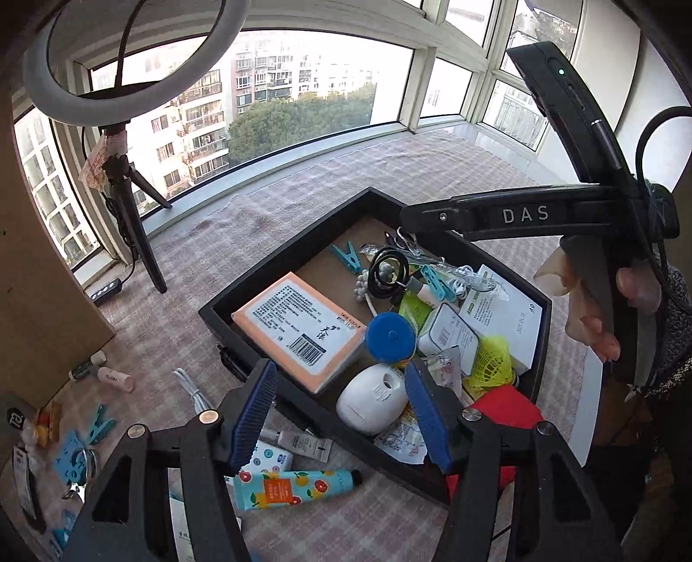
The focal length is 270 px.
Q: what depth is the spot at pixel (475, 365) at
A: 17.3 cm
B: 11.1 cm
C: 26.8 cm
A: C
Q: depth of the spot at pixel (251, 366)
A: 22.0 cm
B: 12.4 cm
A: A
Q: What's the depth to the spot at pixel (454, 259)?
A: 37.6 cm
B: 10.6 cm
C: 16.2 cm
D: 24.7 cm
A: A
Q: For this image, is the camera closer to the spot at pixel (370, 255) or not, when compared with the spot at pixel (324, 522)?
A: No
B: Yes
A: A
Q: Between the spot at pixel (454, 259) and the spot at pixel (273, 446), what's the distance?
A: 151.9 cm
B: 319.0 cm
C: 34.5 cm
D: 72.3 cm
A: C
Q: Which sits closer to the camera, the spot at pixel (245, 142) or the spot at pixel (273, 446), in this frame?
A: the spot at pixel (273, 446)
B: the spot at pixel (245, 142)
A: A
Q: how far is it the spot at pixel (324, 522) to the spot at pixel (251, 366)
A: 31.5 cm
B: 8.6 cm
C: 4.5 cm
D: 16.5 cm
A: D
